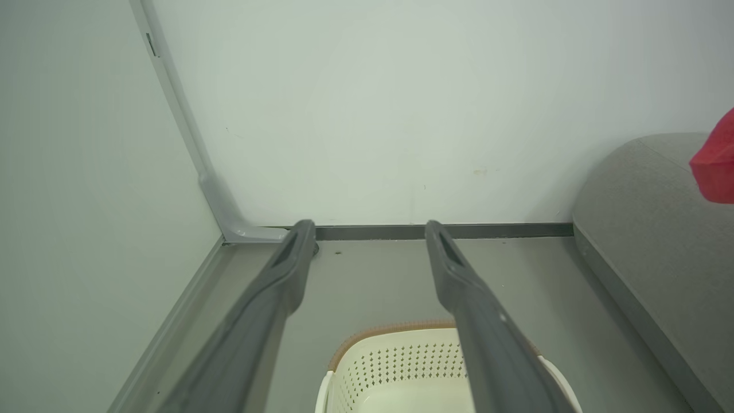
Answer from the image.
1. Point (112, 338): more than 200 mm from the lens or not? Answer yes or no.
Yes.
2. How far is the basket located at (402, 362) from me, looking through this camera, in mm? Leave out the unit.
475
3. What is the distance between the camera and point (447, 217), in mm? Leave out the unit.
756
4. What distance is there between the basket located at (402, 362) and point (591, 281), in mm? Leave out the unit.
526
